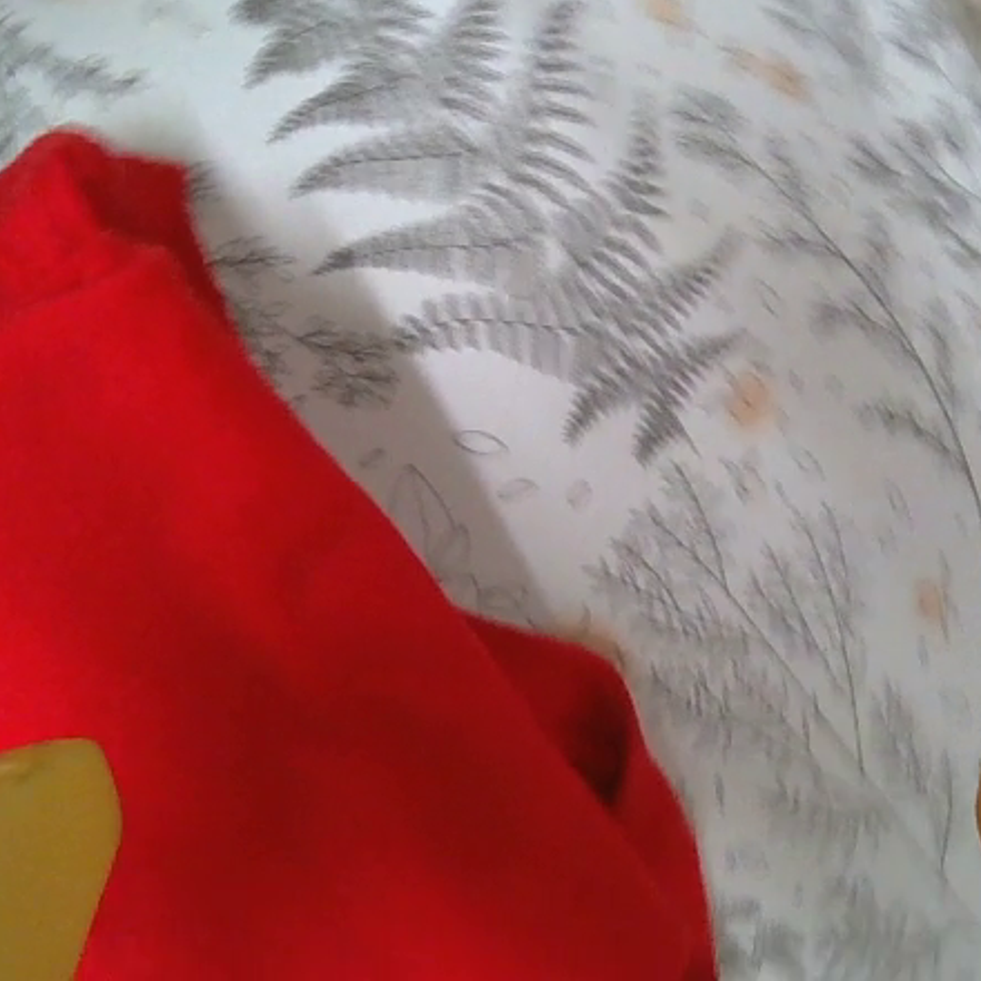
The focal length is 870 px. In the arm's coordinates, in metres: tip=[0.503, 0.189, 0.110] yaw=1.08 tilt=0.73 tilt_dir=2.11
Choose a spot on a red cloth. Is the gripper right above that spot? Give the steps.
Red cloth: at (45, 317)
Where the gripper would land: (403, 714)
Gap right in the image ≈ -0.057 m
Gap up in the image ≈ 0.059 m
Image right, in the arm's axes = (cos(yaw), sin(yaw)) = (cos(1.08), sin(1.08)) = (0.471, 0.882)
Image up, in the arm's axes = (-sin(yaw), cos(yaw)) = (-0.882, 0.471)
Move = gap right · image right + gap up · image up = -0.057 · (0.471, 0.882) + 0.059 · (-0.882, 0.471) = (-0.079, -0.022) m
New position = tip + move = (0.503, 0.189) + (-0.079, -0.022) = (0.424, 0.167) m
Length of the move = √((-0.079)² + (-0.022)²) = 0.082 m
Lined up (within 0.02 m)? 0.082 ≥ 0.02, so no
